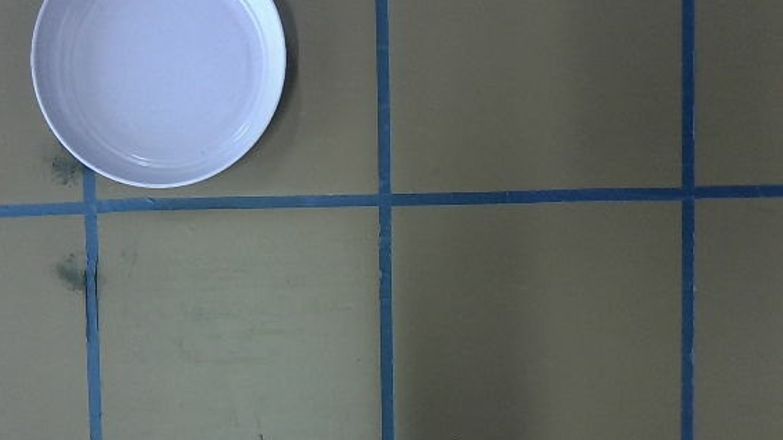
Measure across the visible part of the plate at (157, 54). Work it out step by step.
Physical span ≈ 19.7 cm
Edges: (31, 58), (285, 58)
Span in the image = 285 − 31 = 254 px
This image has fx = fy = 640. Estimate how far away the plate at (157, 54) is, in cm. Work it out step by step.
Depth = focal length × physical span ÷ span in the image = 640 × 19.7 ÷ 254 = 49.6 cm
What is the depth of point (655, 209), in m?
0.506
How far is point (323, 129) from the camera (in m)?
0.514
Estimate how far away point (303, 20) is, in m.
0.512
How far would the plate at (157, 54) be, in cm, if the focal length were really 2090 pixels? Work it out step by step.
Depth = focal length × physical span ÷ span in the image = 2090 × 19.7 ÷ 254 = 162.1 cm
